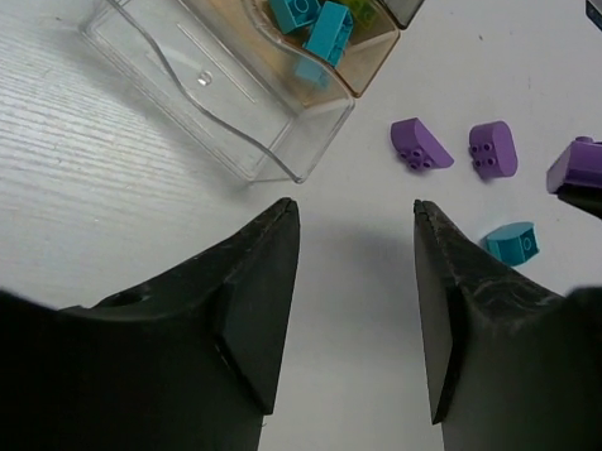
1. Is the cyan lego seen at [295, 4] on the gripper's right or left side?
left
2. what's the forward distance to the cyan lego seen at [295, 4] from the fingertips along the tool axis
25 cm
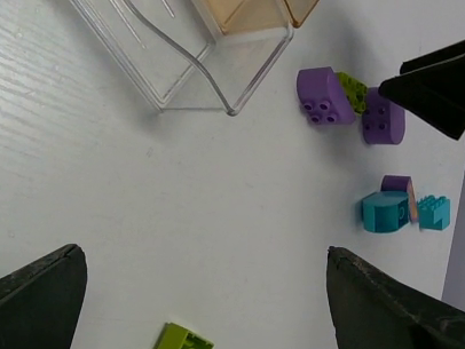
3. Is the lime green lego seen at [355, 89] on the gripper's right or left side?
right
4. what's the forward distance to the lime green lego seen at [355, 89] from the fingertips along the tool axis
28 cm
